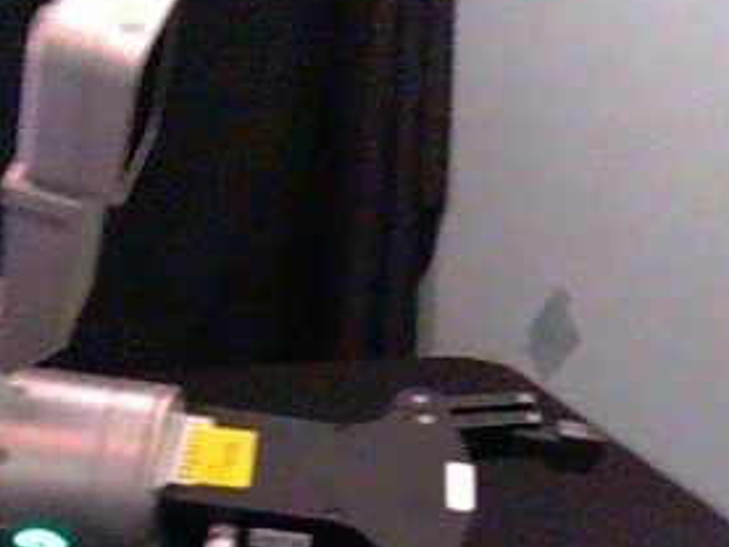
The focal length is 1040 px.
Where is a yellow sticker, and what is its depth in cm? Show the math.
Pixel: (217, 453)
Opposite edges: (185, 453), (253, 461)
Span in the image = sqrt((253 - 185)**2 + (461 - 453)**2) = 68 px
True span ~ 2.1 cm
Distance from the camera = focal length * true span / span in the image = 1040 * 2.1 / 68 = 32.1 cm
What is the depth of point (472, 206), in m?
0.898
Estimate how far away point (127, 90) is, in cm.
21.9
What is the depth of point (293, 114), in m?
0.901
